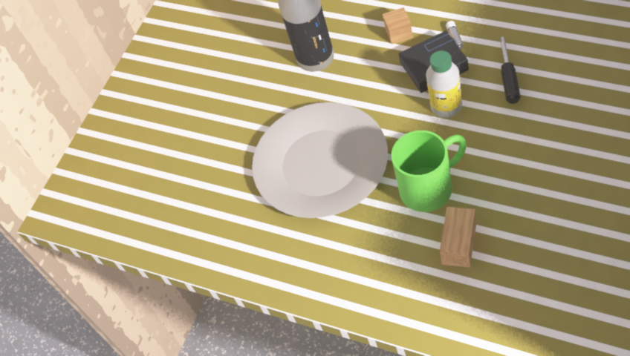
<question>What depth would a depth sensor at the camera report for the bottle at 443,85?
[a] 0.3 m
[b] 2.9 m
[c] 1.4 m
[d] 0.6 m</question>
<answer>[c]</answer>
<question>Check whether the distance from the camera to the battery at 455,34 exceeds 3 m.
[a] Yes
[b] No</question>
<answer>[b]</answer>
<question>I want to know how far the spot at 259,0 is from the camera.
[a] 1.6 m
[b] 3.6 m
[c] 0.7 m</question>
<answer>[a]</answer>
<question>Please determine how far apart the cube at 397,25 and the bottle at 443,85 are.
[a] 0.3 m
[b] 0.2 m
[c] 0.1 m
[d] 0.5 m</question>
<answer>[b]</answer>
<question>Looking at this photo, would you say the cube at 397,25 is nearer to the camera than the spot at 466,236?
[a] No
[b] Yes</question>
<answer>[a]</answer>
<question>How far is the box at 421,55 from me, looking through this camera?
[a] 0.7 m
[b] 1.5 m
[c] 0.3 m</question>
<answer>[b]</answer>
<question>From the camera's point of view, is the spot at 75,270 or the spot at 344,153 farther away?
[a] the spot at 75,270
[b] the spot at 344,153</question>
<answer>[a]</answer>
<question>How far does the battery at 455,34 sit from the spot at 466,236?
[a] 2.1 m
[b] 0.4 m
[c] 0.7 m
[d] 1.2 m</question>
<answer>[b]</answer>
